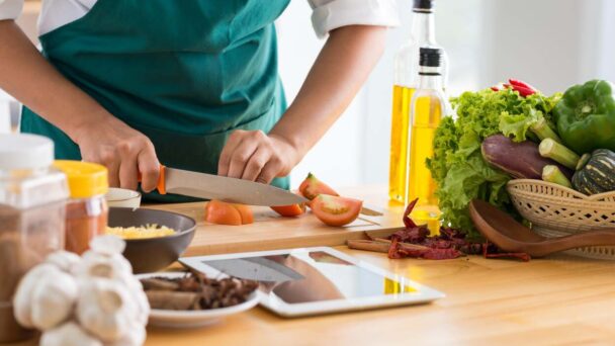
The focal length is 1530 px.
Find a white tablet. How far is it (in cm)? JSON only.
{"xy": [315, 281], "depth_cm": 169.3}
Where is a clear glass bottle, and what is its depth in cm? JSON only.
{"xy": [425, 137], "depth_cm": 207.9}
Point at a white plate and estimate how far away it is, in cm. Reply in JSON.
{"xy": [193, 315], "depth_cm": 151.1}
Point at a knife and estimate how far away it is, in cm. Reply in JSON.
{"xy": [224, 189], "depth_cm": 194.8}
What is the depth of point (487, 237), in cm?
188.3
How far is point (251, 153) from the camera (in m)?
2.054
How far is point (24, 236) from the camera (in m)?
1.452
